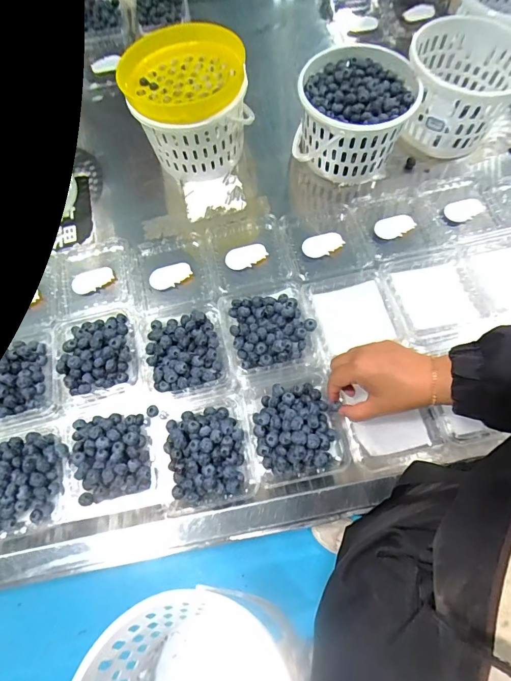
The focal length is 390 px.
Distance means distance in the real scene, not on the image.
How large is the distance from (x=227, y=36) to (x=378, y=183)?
33.6 cm

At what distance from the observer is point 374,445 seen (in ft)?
1.585

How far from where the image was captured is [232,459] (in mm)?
468

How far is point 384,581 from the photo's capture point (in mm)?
284

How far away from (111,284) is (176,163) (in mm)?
227

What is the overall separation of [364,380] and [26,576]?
1.437 ft

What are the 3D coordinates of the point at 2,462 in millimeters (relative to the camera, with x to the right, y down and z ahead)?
(-311, 151, 484)

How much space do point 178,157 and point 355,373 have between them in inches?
17.72

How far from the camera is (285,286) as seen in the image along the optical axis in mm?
560

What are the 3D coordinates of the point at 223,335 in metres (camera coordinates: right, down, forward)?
(-0.044, -0.007, 0.531)

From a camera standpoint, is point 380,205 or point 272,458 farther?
point 380,205

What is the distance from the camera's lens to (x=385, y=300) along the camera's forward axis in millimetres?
550

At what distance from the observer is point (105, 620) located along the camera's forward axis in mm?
1203

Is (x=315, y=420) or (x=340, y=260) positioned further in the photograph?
(x=340, y=260)

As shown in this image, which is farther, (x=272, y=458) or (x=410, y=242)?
(x=410, y=242)

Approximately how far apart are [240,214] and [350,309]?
236mm

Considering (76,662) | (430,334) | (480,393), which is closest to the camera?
(480,393)

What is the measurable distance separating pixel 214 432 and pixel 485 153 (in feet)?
2.231

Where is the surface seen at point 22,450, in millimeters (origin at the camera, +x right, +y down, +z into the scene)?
(-291, 137, 489)

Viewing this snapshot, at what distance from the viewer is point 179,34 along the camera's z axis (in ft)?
2.059

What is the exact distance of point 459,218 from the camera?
2.033 ft

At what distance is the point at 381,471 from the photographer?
0.463m

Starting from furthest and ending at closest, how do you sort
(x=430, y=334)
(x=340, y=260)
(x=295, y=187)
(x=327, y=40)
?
(x=327, y=40), (x=295, y=187), (x=340, y=260), (x=430, y=334)
